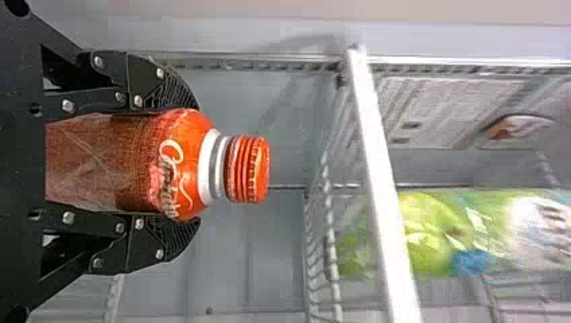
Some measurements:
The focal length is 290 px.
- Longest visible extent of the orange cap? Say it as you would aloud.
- Thirty-six millimetres.
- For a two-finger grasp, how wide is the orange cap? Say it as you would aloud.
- Twenty-four millimetres.
